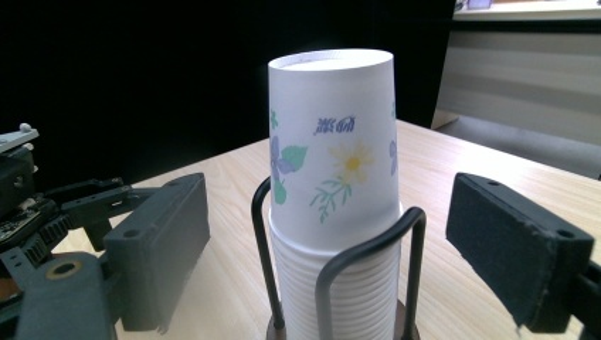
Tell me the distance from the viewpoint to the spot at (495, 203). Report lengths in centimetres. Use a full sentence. The distance between the lens and the spot at (495, 203) is 8.0 cm.
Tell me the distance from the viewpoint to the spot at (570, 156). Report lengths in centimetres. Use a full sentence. The distance between the lens and the spot at (570, 156) is 152.5 cm.
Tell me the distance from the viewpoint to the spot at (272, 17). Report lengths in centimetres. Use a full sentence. The distance between the lens and the spot at (272, 17) is 103.2 cm.
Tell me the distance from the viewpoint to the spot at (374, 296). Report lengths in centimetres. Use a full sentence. The distance between the lens and the spot at (374, 296) is 15.5 cm.
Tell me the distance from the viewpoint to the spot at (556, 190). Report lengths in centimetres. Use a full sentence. The distance between the lens and the spot at (556, 190) is 35.1 cm.
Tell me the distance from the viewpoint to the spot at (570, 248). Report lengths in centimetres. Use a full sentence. The distance between the lens and the spot at (570, 248) is 6.3 cm.
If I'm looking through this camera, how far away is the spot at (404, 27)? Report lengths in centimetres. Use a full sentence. The depth of the spot at (404, 27) is 130.4 cm.
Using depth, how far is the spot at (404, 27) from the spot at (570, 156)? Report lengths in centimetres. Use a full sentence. The spot at (570, 156) lies at a distance from the spot at (404, 27) of about 107.6 cm.
